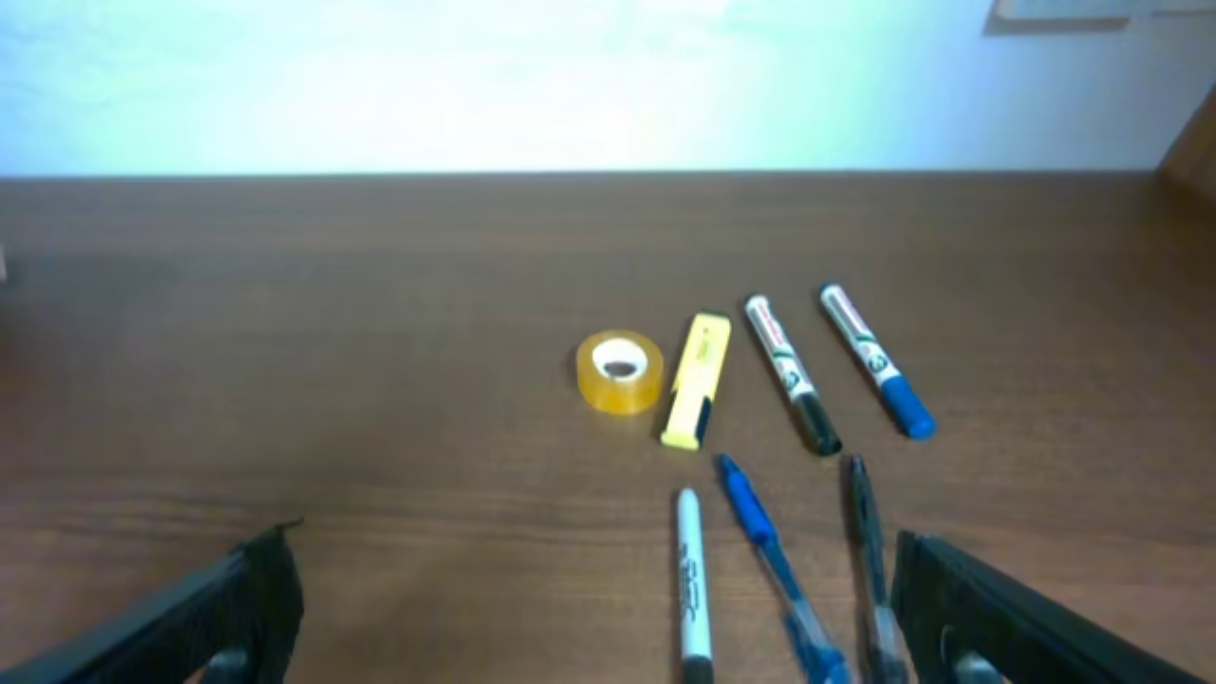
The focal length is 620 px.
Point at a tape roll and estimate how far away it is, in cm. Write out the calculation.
Pixel: (618, 361)
Edge pixels: (576, 372), (662, 372)
Span in pixels = 662 - 576 = 86 px
Real span ≈ 5.2 cm
Distance = focal length × real span / span in pixels = 620 × 5.2 / 86 = 37.5 cm
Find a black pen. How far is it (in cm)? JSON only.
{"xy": [867, 538], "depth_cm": 29.6}
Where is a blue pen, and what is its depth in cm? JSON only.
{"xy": [821, 656], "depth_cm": 25.4}
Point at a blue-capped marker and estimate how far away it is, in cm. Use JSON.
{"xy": [914, 418], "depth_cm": 35.0}
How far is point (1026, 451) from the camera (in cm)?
34.6
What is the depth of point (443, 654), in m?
0.265
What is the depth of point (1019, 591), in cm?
7.2
